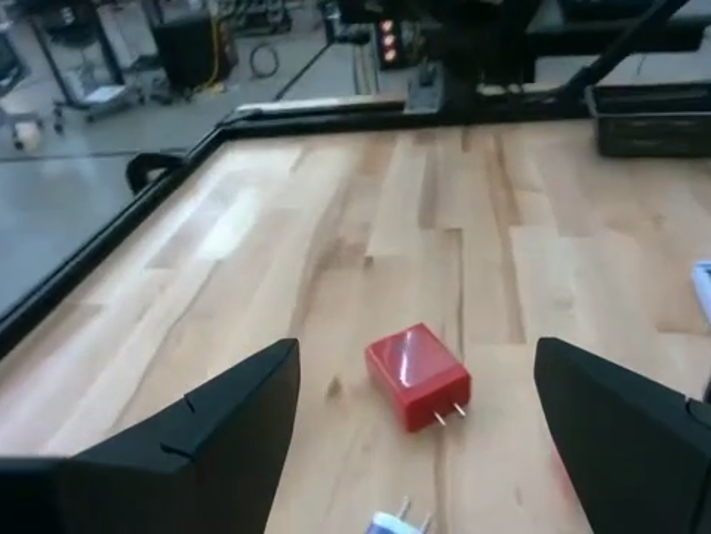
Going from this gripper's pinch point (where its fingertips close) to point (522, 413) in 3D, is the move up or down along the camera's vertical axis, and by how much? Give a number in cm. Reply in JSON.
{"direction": "down", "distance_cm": 6.6}

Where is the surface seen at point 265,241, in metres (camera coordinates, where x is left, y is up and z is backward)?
(0.089, 0.026, -0.488)

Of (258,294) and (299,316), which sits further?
(258,294)

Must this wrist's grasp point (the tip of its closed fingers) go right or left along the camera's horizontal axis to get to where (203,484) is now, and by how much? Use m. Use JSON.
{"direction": "left", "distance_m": 0.034}

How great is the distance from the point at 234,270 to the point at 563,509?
32.9 centimetres

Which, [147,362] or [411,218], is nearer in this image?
[147,362]

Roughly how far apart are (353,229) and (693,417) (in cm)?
42.6

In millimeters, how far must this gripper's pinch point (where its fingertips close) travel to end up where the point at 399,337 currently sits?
201

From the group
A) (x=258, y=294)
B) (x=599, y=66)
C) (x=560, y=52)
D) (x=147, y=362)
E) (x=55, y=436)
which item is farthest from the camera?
(x=560, y=52)

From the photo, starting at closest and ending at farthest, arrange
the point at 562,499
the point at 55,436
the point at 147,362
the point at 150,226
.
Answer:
the point at 562,499 → the point at 55,436 → the point at 147,362 → the point at 150,226

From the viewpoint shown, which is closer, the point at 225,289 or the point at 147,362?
the point at 147,362

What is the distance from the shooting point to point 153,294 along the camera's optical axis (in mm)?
437

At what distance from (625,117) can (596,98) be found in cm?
11.7

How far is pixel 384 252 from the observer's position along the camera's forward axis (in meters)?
0.441

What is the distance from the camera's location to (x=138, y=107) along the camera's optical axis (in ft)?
14.686

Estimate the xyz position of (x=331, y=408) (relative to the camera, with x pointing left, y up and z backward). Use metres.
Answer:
(0.015, -0.090, -0.304)

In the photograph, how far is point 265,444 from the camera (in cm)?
8.2

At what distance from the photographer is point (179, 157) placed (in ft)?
2.102

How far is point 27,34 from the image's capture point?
4.156 metres

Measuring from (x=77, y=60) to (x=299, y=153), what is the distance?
5.103 metres

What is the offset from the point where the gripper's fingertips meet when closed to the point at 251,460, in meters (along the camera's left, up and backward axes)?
(0.032, -0.010, 0.033)

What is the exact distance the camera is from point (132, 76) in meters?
4.892

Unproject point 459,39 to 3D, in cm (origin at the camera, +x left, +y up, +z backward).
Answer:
(-13.8, 29.8, -62.4)

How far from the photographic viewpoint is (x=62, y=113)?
4.522 meters

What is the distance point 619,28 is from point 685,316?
699mm

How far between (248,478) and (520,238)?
1.303ft

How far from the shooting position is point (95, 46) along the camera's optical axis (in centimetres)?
471.6
